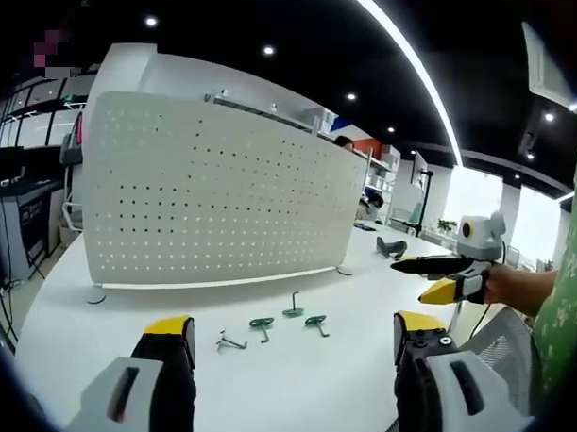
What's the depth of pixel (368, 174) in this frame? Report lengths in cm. About 380.4 cm.
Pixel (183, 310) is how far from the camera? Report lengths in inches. 11.6 in.
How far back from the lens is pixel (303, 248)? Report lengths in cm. It's 53.0 cm away.
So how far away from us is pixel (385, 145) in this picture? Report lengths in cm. It's roughly 465.2 cm from the lens.
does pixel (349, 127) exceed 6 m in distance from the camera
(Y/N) N
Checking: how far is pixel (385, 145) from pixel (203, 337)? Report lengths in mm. Around 5576 mm, point to point.
